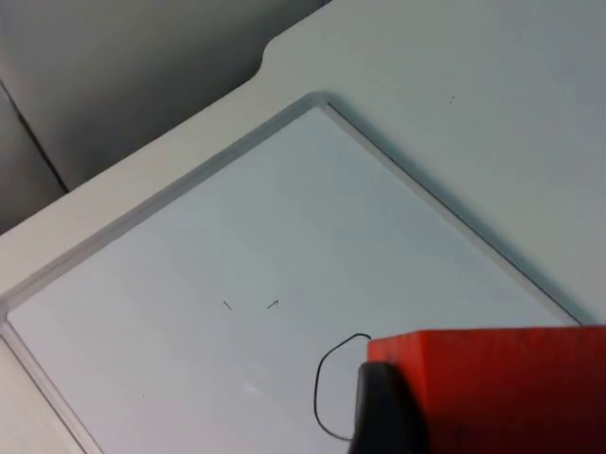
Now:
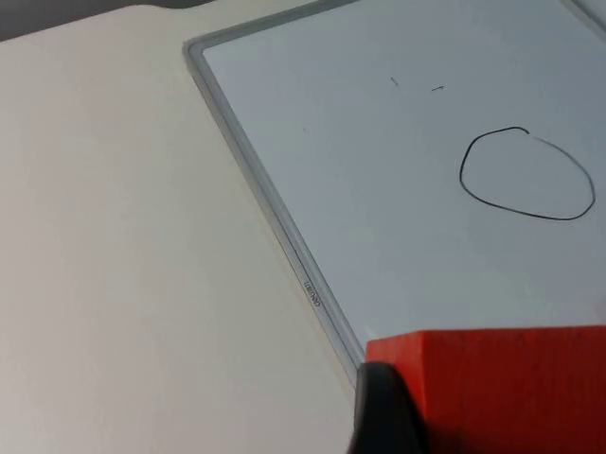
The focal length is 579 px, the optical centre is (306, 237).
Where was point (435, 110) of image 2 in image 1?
[275, 334]
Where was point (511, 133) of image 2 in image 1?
[356, 341]
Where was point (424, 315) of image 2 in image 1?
out of view
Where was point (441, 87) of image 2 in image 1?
[276, 302]
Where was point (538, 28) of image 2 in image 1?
[356, 201]
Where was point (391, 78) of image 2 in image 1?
[223, 304]
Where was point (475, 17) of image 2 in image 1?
[293, 201]
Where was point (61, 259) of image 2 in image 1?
out of view
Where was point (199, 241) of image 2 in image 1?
out of view
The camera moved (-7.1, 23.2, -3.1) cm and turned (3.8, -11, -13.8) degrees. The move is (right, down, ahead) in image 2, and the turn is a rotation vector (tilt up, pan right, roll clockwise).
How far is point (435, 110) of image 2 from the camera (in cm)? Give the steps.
Same point in image 1: (275, 334)
Lens distortion: small
With the camera's turn undone = (275, 334) rotated by (-3.8, 11, 13.8) degrees = (359, 377)
Shift in y = 377 − 110 = 267 px
Pixels from centre = 377 − 237 = 140 px
Depth = (focal length × move down − pixels from centre × move ahead) / shift = (579 × 23.2 − 140 × (-3.1)) / 267 = (13432.8 − (-434)) / 267 = 13866.8 / 267 = 51.9 cm
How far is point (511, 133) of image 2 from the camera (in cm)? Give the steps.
Same point in image 1: (356, 341)
Lens distortion: small
With the camera's turn undone = (356, 341) rotated by (-3.8, 11, 13.8) degrees = (439, 408)
Shift in y = 408 − 133 = 275 px
Pixels from centre = 408 − 237 = 171 px
Depth = (focal length × move down − pixels from centre × move ahead) / shift = (579 × 23.2 − 171 × (-3.1)) / 275 = (13432.8 − (-530.1)) / 275 = 13962.9 / 275 = 50.8 cm
